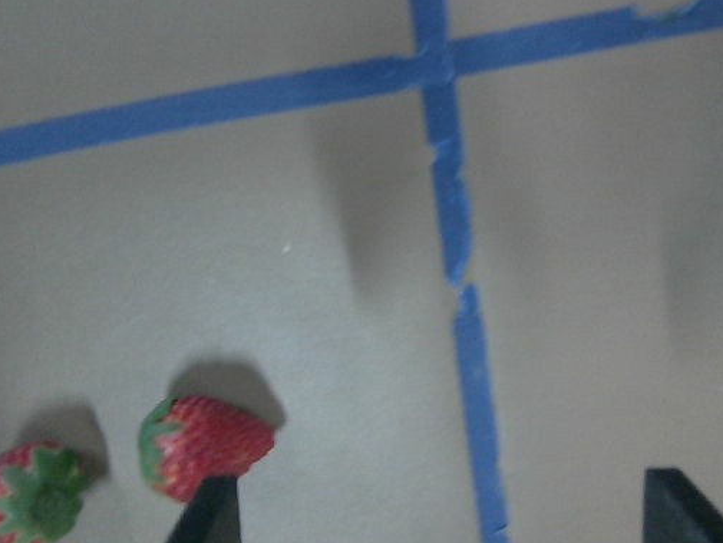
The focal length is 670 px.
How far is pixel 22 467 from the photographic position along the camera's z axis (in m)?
0.203

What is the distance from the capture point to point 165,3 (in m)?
0.180

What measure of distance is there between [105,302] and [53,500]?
61 mm

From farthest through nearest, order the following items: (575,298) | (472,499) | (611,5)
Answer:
(472,499) > (575,298) > (611,5)

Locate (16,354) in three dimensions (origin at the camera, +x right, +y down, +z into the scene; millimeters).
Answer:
(-109, 26, 216)

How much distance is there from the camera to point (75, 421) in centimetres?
22.1

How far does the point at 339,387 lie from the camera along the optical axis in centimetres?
20.9

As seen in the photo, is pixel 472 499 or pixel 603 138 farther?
pixel 472 499

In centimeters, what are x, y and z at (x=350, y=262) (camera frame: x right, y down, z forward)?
(-0.3, -0.3, 19.7)

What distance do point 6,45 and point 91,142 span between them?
0.113 ft

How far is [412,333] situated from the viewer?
0.201 meters

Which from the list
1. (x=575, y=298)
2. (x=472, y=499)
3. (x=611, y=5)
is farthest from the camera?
(x=472, y=499)

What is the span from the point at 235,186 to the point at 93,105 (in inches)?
1.79

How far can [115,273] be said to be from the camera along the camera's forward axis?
0.204 m

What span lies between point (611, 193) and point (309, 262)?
3.50 inches

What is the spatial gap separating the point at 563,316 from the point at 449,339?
34 mm

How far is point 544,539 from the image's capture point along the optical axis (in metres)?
0.218

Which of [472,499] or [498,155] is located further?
[472,499]

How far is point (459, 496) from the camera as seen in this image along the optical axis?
0.216 metres

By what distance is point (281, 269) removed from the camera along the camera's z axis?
0.199m

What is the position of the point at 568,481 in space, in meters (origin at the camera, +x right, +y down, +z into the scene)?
(0.066, 0.067, 0.211)

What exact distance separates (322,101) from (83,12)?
0.069m
